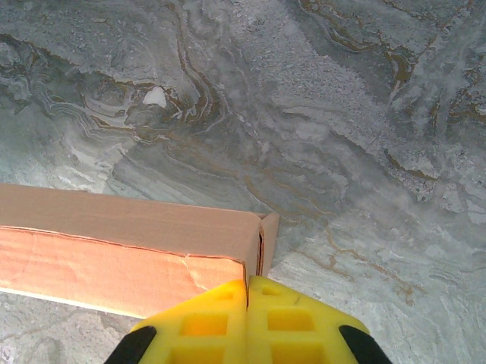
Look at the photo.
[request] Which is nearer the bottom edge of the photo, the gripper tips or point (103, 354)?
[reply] point (103, 354)
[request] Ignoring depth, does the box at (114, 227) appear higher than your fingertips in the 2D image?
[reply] yes
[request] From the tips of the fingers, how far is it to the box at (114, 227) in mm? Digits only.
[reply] 54
